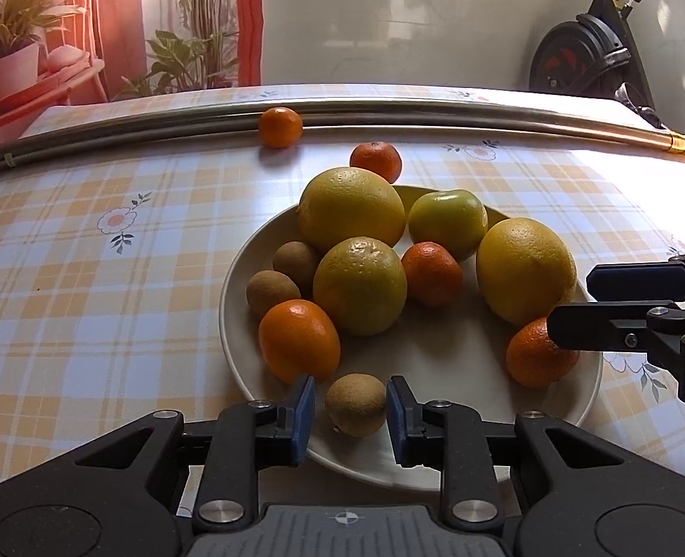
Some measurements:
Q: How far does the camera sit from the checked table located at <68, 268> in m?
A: 0.246 m
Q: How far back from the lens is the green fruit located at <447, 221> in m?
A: 0.232 m
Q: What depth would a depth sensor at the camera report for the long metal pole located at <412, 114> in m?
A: 0.390 m
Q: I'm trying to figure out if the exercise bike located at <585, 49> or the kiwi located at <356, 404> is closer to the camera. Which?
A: The kiwi
